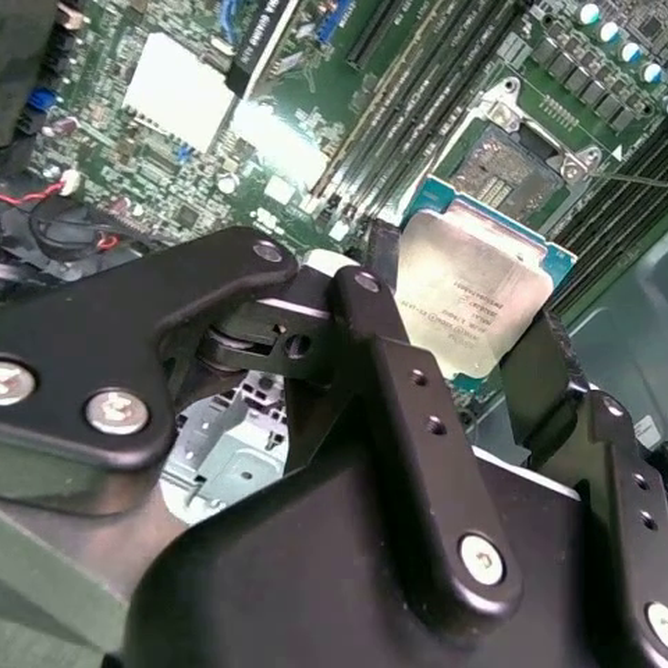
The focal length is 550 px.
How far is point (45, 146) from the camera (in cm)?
29.5
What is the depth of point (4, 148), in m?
0.27
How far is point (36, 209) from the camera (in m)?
0.31
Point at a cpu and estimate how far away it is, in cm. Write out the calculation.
Position in the image: (464, 299)
Endpoints: (398, 246), (527, 326)
Size in pixels = sqrt((527 - 398)^2 + (326 - 246)^2) = 152 px
Physical size: about 4.3 cm
Depth = focal length * physical size / size in pixels = 550 * 4.3 / 152 = 15.6 cm
